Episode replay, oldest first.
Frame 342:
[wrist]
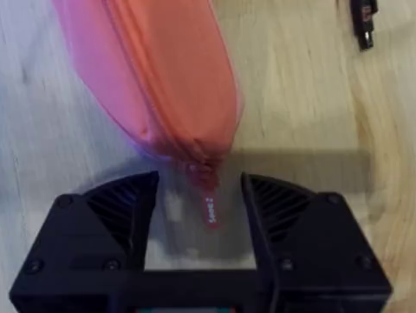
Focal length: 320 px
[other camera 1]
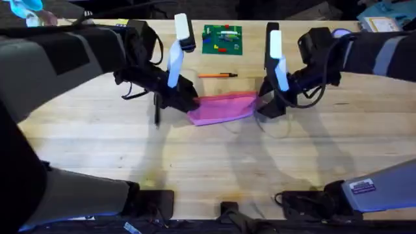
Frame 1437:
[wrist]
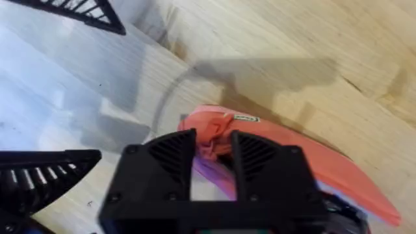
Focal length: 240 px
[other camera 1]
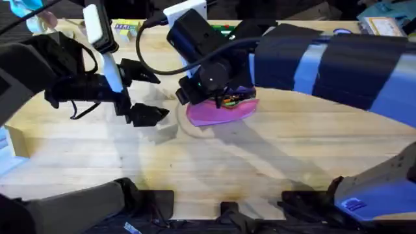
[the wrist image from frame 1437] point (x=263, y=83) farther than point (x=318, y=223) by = 18 centimeters
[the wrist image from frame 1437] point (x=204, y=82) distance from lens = 28 centimeters
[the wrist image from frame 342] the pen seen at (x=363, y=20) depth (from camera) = 20 centimeters
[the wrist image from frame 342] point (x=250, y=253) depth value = 22 centimeters
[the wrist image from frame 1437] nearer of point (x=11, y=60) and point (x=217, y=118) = point (x=217, y=118)
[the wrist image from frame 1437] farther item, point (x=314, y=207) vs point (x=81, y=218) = point (x=81, y=218)
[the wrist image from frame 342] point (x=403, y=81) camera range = 21 centimeters
